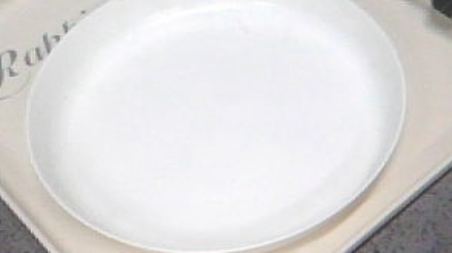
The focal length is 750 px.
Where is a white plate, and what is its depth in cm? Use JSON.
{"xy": [219, 109], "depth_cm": 38.1}
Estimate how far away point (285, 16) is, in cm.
41.0
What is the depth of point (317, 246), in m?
0.333
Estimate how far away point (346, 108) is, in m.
0.374
